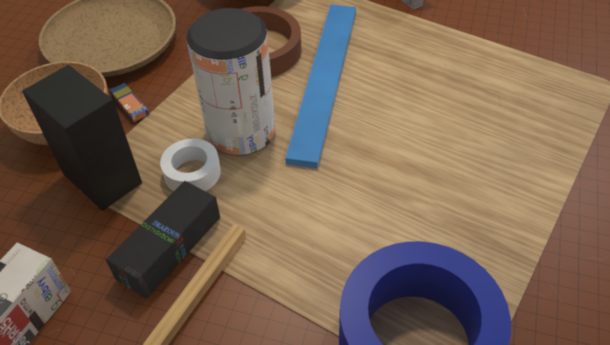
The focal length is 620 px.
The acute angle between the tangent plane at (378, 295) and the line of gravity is 0 deg.
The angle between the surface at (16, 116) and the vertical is 32 deg.
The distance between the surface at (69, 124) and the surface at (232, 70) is 0.13 m.
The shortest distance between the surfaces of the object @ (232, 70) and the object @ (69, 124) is 0.07 m.
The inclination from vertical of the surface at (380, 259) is 90 deg.
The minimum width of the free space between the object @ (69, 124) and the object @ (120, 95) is 0.04 m.
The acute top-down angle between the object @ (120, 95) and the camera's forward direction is 36 deg.
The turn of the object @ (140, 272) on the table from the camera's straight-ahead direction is 35 deg.
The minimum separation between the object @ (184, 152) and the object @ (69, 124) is 0.02 m.
